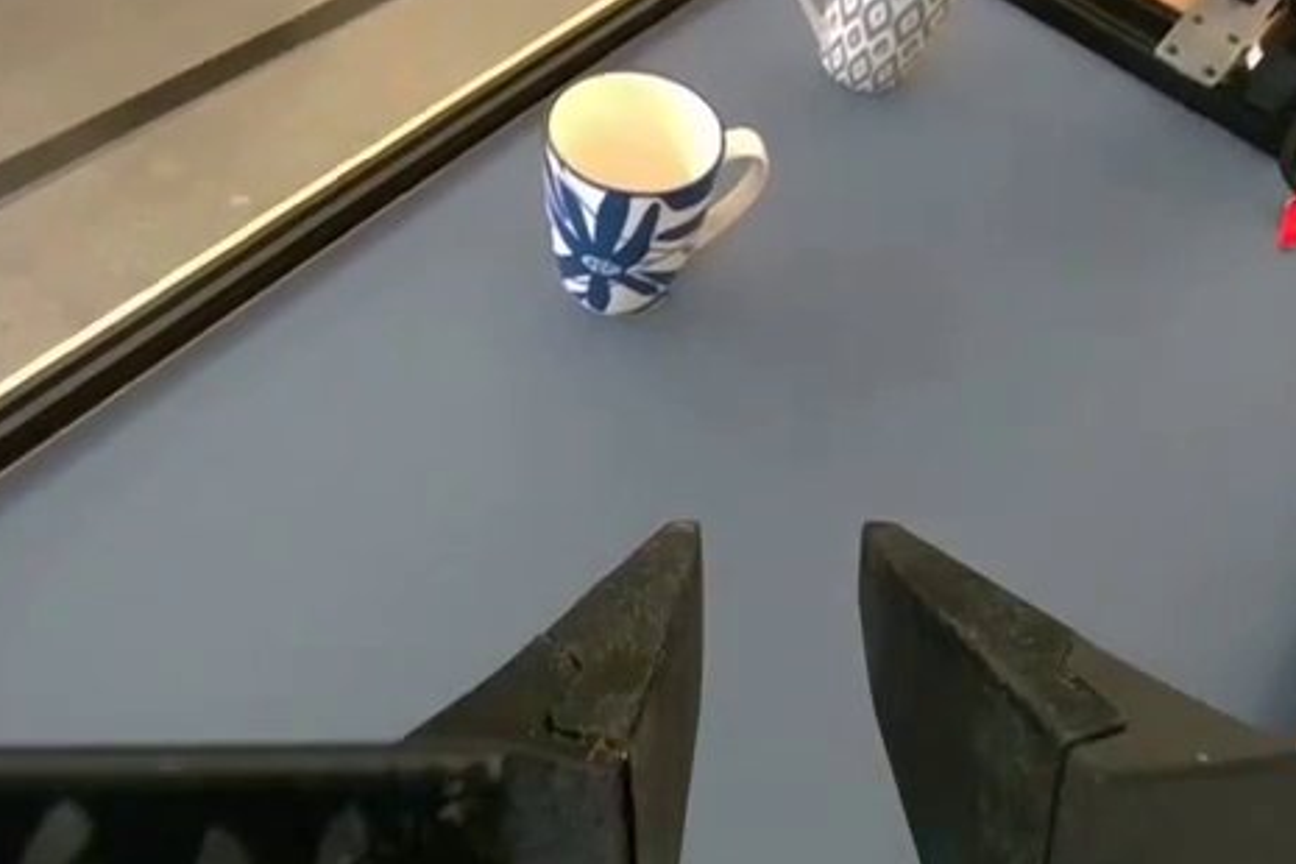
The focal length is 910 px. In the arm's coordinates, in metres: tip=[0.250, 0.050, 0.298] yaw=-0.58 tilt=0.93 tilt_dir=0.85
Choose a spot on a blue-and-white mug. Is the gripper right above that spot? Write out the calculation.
Blue-and-white mug: at (625, 185)
Where the gripper would land: (595, 851)
Gap right in the image ≈ -0.010 m, after correcting for the viewing angle (in raw pixels, the point is right of the landing spot)
Gap up in the image ≈ 0.279 m
Image right, in the arm's axes = (cos(yaw), sin(yaw)) = (cos(-0.58), sin(-0.58)) = (0.836, -0.548)
Image up, in the arm's axes = (-sin(yaw), cos(yaw)) = (0.548, 0.836)
Move = gap right * image right + gap up * image up = -0.010 * (0.836, -0.548) + 0.279 * (0.548, 0.836) = (0.145, 0.239) m
New position = tip + move = (0.250, 0.050) + (0.145, 0.239) = (0.395, 0.289) m
Length of the move = sqrt(0.145^2 + 0.239^2) = 0.280 m
Lined up (within 0.02 m)? 0.280 >= 0.02, so no
